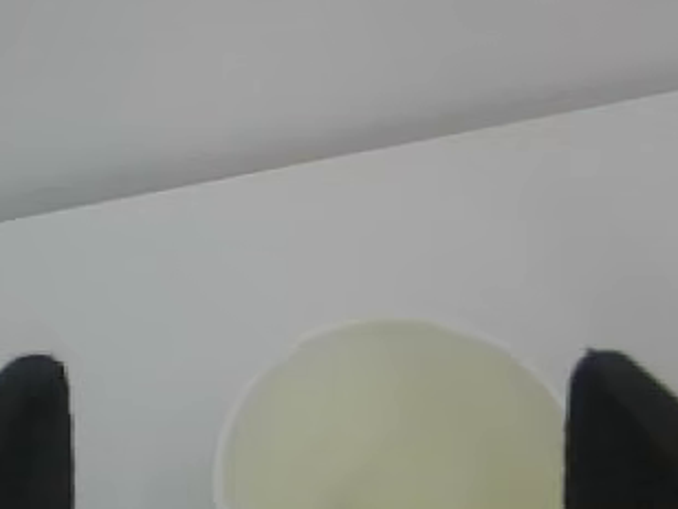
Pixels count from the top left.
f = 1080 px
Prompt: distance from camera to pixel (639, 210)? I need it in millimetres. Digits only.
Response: 500

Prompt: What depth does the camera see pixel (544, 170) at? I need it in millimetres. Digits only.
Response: 523

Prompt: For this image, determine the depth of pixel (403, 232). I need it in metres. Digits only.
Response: 0.490

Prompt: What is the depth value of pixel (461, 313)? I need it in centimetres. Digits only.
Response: 45.1

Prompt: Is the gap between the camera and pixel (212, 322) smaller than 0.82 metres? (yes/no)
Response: Yes

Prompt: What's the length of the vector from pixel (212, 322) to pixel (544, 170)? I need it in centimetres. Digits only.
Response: 18.1

